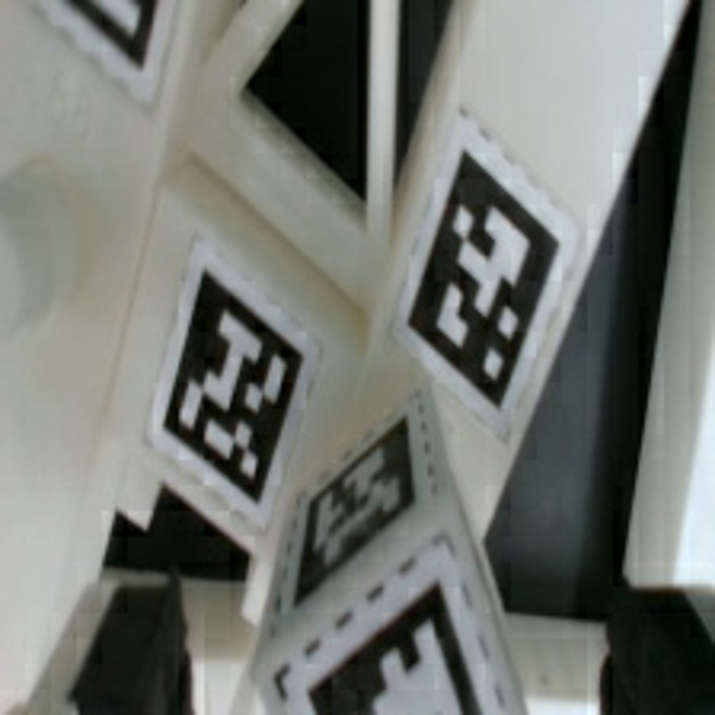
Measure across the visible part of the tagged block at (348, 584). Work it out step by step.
Physical size ≈ 3.0 cm
Edges: (273, 604), (477, 551)
Apparent size = √((477 - 273)² + (604 - 551)²) = 211 px
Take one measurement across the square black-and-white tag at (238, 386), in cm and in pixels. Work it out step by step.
Physical size ≈ 2.5 cm
Edges: (165, 367), (304, 403)
Apparent size = √((304 - 165)² + (403 - 367)²) = 144 px
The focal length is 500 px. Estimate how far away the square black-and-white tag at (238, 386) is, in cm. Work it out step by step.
Depth = focal length × physical size / apparent size = 500 × 2.5 / 144 = 8.7 cm
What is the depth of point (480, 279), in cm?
8.9
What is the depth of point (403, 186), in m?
0.10
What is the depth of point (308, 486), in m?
0.09
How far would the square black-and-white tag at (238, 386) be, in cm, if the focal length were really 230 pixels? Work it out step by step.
Depth = focal length × physical size / apparent size = 230 × 2.5 / 144 = 4.0 cm
